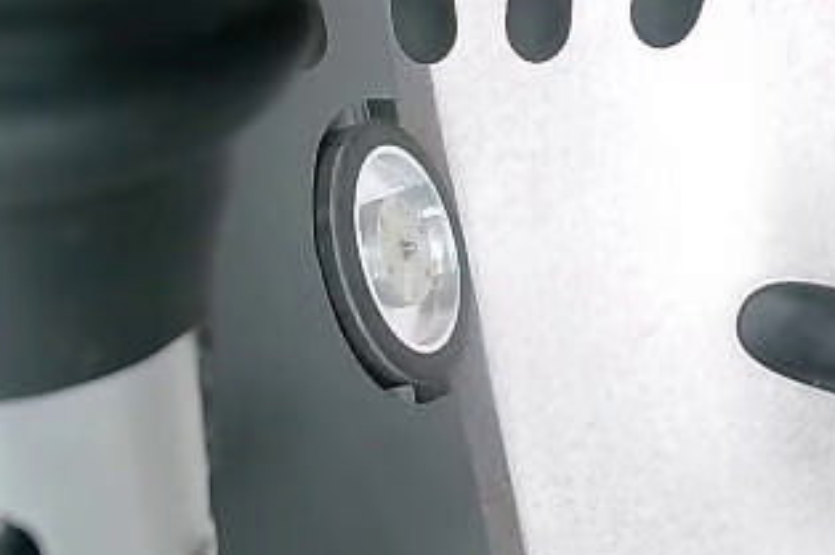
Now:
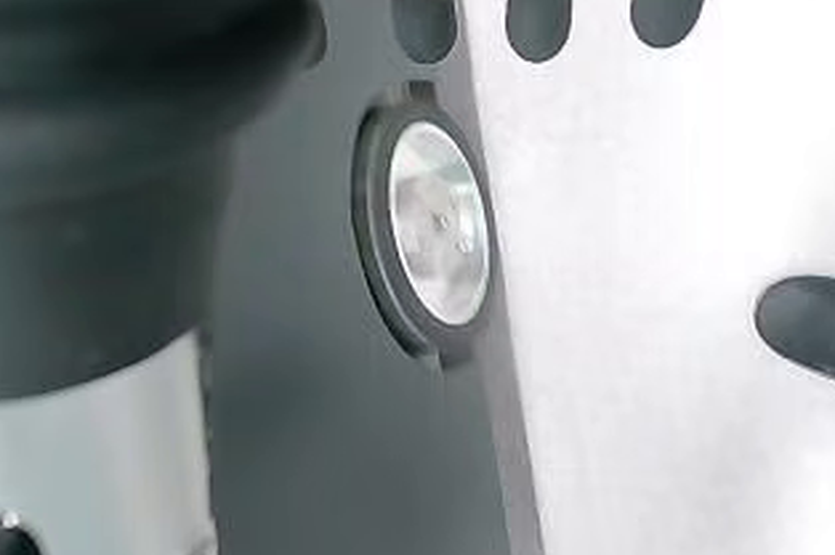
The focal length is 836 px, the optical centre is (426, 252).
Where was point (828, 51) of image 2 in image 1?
[792, 55]
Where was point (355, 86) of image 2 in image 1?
[310, 106]
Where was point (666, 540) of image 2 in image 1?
out of view
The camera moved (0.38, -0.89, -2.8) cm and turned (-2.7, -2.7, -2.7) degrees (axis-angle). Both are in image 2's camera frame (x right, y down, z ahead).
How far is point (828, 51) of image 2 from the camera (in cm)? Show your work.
In image 1: (792, 55)
Lens distortion: small
With the camera's turn undone = (792, 55) rotated by (2.7, 2.7, 2.7) degrees = (855, 27)
Disparity in x = 855 - 828 = 27 px
Pixels from centre = 855 - 426 = 429 px
Depth = (focal length * move right - pixels from centre * move ahead) / disparity = (836 * 0.38 - 429 * (-2.8)) / 27 = (317.68 - (-1201.2)) / 27 = 1518.88 / 27 = 56.3 cm
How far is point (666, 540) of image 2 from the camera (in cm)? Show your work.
In image 1: out of view, so can't triangulate
Estimated depth ≈ 61.6 cm
